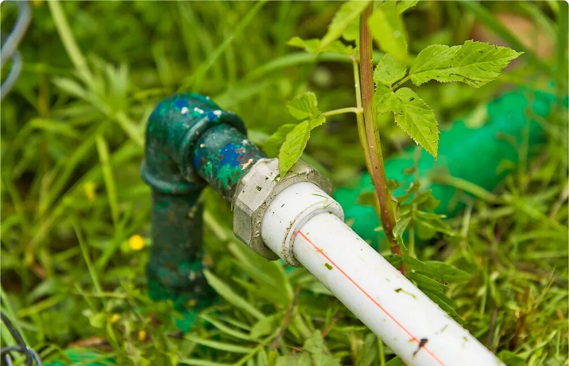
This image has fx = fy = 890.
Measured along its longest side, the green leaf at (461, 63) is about 4.5 cm.
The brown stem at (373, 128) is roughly 0.5 cm across.
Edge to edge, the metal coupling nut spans 4.2 cm.
